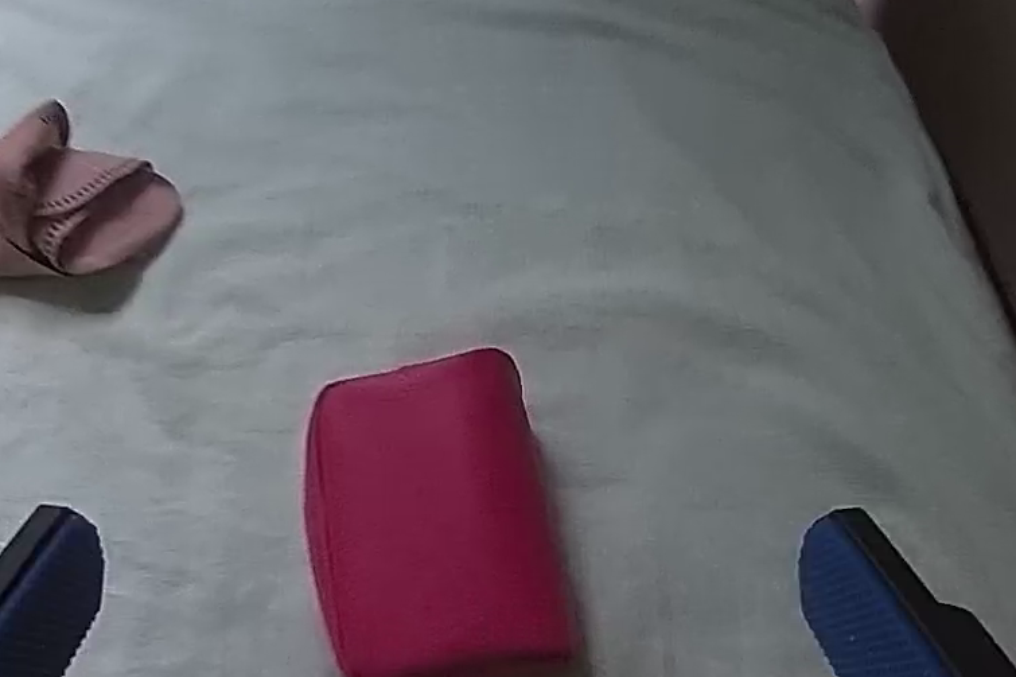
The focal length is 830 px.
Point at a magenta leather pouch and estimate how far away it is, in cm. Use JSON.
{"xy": [425, 513], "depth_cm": 22.2}
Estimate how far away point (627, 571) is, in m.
0.244
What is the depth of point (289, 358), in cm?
30.0
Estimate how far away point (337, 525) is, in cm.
22.7
